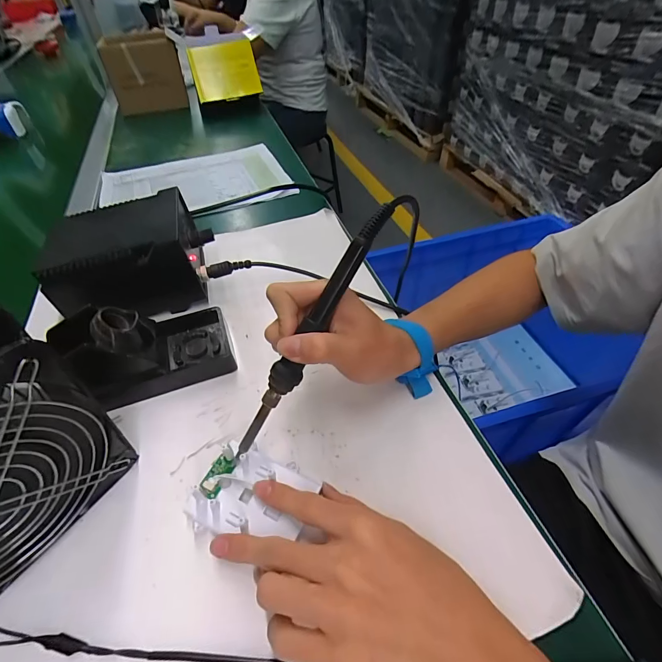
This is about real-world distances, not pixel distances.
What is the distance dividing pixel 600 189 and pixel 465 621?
1.359 meters

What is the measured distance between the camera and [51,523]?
22.9 centimetres

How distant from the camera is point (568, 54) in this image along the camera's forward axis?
108.1cm

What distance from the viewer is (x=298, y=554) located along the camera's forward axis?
0.207 m

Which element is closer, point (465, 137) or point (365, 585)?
point (365, 585)

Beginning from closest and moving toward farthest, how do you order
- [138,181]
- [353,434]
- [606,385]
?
[353,434] < [606,385] < [138,181]

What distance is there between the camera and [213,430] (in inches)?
11.91

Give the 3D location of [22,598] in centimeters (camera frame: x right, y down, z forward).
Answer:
(-19.6, 16.9, 22.2)

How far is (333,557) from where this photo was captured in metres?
0.196

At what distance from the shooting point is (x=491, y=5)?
4.092 ft

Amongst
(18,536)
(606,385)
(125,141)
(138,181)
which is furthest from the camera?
(125,141)

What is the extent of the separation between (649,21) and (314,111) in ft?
2.958

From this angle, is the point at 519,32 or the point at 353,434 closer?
the point at 353,434

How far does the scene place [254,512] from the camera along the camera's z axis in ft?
0.827

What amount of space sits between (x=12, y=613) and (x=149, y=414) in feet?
0.468

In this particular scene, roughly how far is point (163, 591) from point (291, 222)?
16.79 inches

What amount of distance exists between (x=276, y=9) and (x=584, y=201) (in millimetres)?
1090

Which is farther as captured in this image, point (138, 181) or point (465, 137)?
point (465, 137)

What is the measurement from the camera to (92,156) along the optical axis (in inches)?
47.36

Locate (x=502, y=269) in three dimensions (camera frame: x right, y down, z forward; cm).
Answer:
(18.0, -6.6, 38.9)

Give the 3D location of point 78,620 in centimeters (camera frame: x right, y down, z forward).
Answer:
(-15.5, 17.6, 21.6)

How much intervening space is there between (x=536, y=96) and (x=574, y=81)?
0.164m

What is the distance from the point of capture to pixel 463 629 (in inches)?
7.09
